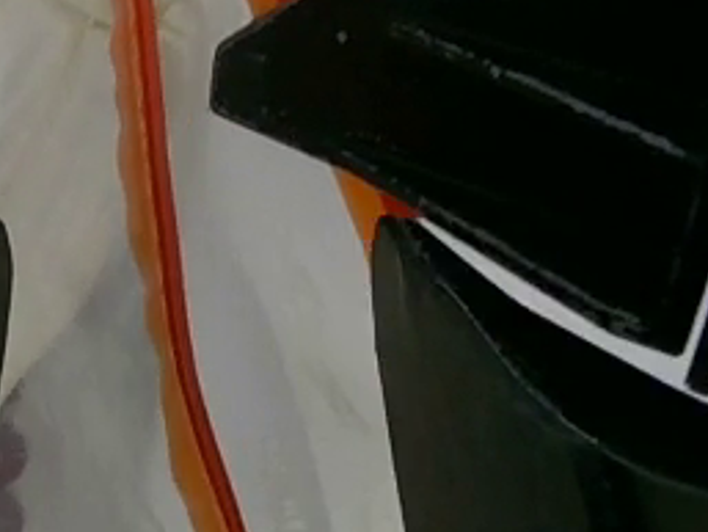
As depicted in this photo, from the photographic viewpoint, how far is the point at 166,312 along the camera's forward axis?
0.364 meters

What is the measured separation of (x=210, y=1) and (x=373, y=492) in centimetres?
17.8

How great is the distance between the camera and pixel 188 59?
0.377 metres

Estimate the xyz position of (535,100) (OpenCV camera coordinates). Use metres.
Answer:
(0.023, -0.021, 0.140)

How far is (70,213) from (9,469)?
0.086 m

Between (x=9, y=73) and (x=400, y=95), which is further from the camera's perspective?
(x=9, y=73)

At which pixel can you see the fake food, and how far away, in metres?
(12, 494), 0.345 metres

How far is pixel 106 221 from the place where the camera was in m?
0.363

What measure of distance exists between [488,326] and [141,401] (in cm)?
26.7

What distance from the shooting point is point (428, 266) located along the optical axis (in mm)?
126

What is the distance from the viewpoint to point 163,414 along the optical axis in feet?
1.179

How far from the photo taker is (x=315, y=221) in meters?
0.380

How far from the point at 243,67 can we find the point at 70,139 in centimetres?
21.5

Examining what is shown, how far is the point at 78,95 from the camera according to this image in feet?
1.203

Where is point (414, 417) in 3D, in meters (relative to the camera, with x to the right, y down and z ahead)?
(0.006, 0.017, 0.128)

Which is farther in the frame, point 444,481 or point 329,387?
point 329,387

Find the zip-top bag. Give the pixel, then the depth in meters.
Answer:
(111, 274), 0.362 meters

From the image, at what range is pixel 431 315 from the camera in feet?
0.388

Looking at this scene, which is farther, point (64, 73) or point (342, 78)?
point (64, 73)
